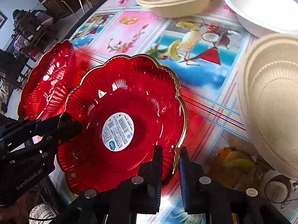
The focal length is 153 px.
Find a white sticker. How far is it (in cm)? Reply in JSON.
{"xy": [122, 122], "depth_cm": 16.4}
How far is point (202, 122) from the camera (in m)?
0.16
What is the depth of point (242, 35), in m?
0.18
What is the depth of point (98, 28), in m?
0.31
